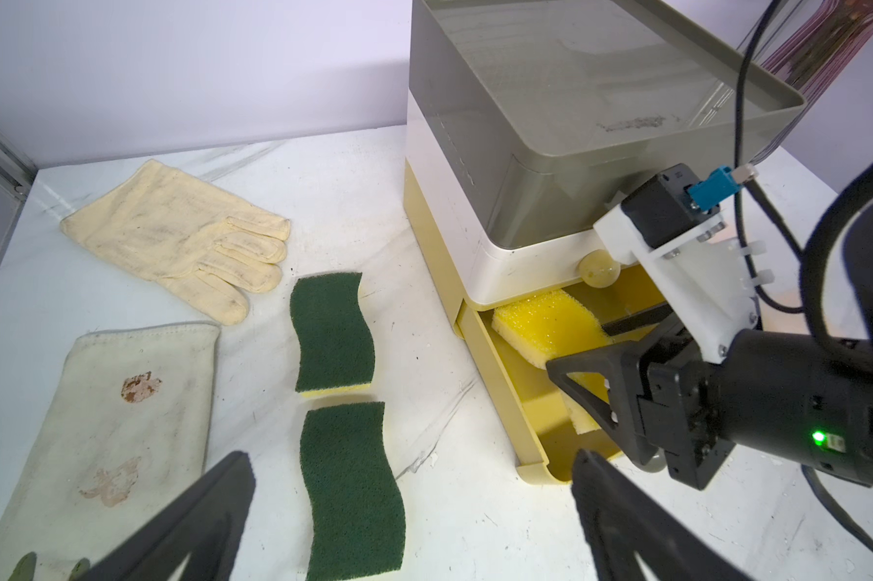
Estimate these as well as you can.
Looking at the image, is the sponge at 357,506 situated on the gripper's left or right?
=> Left
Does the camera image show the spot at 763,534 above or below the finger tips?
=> Below
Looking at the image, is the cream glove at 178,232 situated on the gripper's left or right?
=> Left
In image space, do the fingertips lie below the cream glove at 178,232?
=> Yes
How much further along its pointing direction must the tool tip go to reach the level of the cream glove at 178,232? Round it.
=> About 12 in
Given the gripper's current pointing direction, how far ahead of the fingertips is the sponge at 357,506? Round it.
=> About 3 in
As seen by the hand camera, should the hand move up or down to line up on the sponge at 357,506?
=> Down
